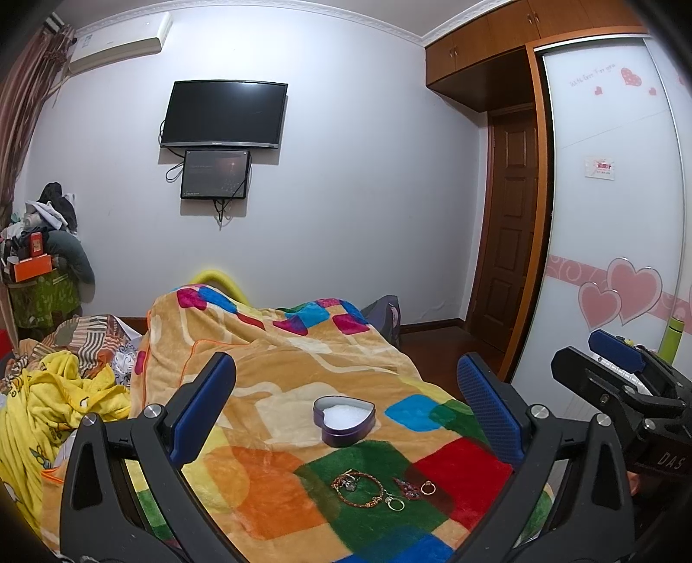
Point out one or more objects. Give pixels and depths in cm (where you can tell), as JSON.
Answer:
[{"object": "gold ring", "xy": [428, 488]}, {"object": "purple heart-shaped tin", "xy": [345, 421], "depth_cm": 37.4}, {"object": "blanket", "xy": [303, 355], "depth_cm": 56.8}, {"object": "beaded bracelet", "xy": [358, 490]}, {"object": "small dark ornament", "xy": [407, 488], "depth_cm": 25.7}]

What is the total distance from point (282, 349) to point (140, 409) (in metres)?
0.384

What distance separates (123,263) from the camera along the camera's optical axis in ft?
4.062

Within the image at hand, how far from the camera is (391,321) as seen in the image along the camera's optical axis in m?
1.699

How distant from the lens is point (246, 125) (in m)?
1.274

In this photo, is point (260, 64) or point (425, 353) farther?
point (425, 353)

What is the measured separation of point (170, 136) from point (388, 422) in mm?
1674

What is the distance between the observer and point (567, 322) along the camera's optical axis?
87.8 centimetres

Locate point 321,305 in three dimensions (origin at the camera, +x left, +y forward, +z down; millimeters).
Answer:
(93, 1021, 100)

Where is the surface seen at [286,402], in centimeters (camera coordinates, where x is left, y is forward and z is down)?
(10.7, 43.4, 22.2)

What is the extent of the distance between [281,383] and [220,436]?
0.629ft

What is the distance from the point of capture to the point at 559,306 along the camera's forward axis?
0.927 metres

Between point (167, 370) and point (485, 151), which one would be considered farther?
point (485, 151)

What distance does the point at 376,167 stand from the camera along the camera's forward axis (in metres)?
1.703

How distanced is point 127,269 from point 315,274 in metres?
1.273

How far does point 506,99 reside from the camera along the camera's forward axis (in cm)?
146.1

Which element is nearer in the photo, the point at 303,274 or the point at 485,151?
the point at 303,274

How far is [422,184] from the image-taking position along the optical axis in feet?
6.120
